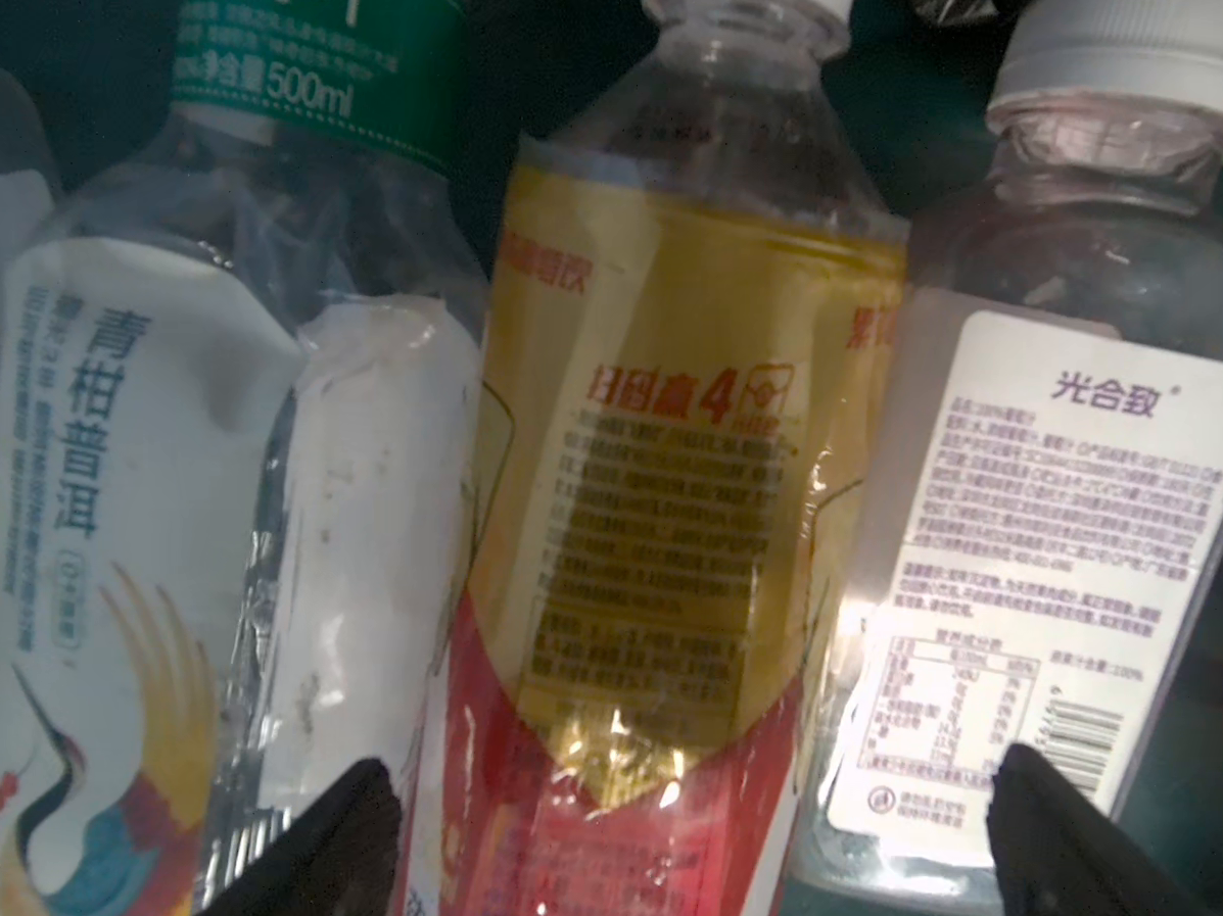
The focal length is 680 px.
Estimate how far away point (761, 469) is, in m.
0.092
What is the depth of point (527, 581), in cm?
9.6
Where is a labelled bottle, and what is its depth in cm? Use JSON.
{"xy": [702, 237], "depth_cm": 8.8}
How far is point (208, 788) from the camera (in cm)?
9.8
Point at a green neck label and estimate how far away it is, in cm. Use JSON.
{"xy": [321, 25], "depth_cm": 10.0}
